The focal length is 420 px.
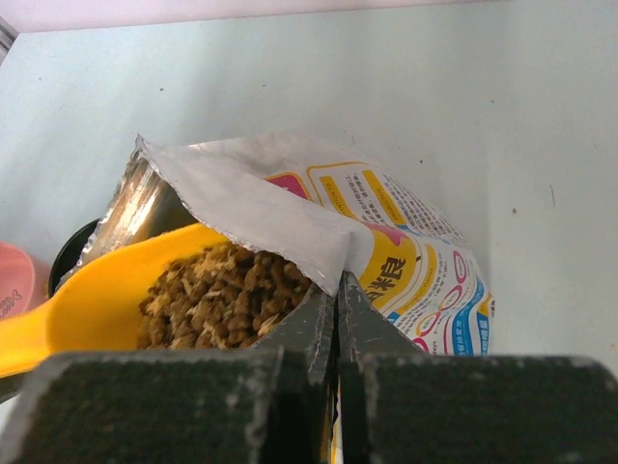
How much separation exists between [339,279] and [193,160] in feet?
0.25

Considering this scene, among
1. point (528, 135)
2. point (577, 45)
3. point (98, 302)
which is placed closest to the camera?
point (98, 302)

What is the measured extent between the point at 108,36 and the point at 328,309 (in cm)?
78.8

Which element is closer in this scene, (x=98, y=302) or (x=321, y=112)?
(x=98, y=302)

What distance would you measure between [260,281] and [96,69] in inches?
27.03

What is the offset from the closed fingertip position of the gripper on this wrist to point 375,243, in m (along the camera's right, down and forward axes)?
(0.015, -0.014, 0.005)

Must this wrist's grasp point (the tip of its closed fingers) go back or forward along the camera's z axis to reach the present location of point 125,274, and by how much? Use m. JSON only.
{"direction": "forward", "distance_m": 0.037}

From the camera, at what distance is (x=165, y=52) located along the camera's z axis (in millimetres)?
673

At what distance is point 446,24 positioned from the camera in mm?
569

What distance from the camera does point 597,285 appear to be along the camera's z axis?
1.257 feet

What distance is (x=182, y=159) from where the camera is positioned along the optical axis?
0.17 m

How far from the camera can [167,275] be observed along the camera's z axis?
0.604 feet

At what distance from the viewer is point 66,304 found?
178 mm

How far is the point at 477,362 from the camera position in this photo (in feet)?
0.11

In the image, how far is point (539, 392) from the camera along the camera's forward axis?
0.03 meters

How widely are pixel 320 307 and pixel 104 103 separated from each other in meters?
0.66

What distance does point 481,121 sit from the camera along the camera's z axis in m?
0.49

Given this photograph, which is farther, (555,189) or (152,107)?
(152,107)

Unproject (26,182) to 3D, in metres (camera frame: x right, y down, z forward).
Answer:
(-0.401, -0.071, 0.617)

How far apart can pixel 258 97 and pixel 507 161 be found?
0.34 m

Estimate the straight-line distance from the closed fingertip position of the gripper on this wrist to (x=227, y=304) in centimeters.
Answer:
4.3

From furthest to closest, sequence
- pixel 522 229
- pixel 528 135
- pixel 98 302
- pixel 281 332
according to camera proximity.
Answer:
pixel 528 135 → pixel 522 229 → pixel 98 302 → pixel 281 332

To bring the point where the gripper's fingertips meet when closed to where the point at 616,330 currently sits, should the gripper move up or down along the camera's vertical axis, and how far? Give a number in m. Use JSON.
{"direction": "down", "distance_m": 0.074}

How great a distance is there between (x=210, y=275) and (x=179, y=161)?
46mm

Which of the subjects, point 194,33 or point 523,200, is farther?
point 194,33

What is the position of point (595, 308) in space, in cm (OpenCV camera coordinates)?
(27.4, 7.4, 37.6)

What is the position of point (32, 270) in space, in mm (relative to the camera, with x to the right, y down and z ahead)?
(-317, 44, 497)
